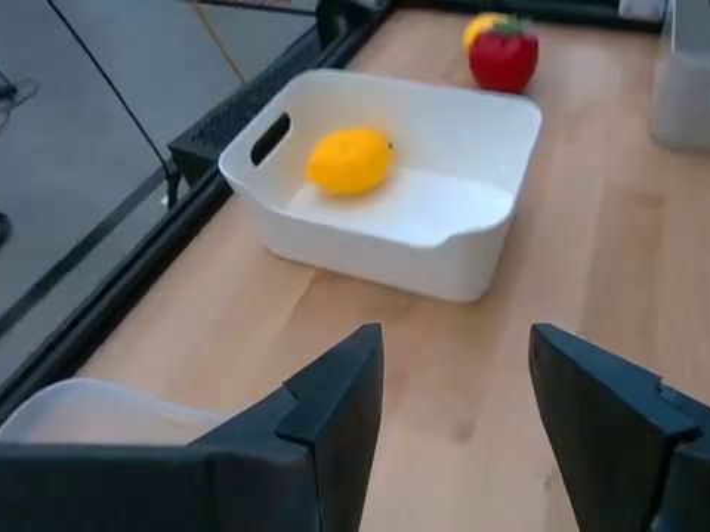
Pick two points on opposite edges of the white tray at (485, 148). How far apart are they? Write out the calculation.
Real span ≈ 15.5 cm
Edges: (344, 274), (396, 79)
Span in pixels = √((396 - 344)² + (274 - 79)²) = 202 px
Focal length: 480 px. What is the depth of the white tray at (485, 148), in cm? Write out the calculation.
Distance = focal length · real span / span in pixels = 480 · 15.5 / 202 = 36.8 cm
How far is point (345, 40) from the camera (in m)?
0.550
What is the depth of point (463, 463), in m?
0.262
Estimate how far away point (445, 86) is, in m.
0.507
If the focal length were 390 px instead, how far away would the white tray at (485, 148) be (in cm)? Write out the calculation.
Distance = focal length · real span / span in pixels = 390 · 15.5 / 202 = 29.9 cm
